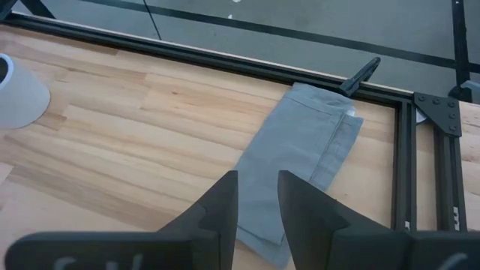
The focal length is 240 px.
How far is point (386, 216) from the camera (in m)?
0.322
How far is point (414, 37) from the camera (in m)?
1.540
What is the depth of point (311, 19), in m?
1.655
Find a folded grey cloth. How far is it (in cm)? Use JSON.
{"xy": [296, 161], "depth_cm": 34.6}
